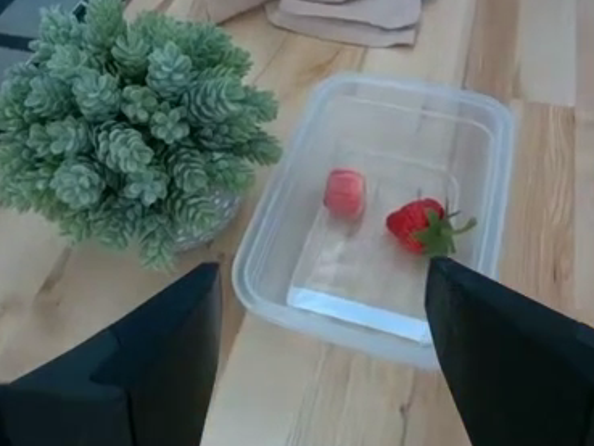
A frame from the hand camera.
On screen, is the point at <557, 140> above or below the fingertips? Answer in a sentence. The point at <557, 140> appears above the fingertips in the image.
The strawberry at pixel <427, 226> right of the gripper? Yes.
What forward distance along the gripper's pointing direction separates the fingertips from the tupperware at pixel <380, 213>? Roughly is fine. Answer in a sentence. The tupperware at pixel <380, 213> lies ahead of the gripper tips, along the gripper axis, by 21 centimeters.
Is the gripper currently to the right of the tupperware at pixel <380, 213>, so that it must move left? No.
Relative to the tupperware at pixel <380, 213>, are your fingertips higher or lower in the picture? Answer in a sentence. The fingertips are lower in the picture.
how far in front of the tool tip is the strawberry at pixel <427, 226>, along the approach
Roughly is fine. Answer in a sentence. The along-axis distance from the fingertips to the strawberry at pixel <427, 226> works out to 17 centimeters.
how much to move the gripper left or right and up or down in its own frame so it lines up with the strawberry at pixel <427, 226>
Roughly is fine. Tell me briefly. The gripper should go 8 centimeters right and 6 centimeters down.
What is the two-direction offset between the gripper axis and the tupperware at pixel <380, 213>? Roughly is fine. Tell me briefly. You'd move 6 centimeters right and 7 centimeters down.
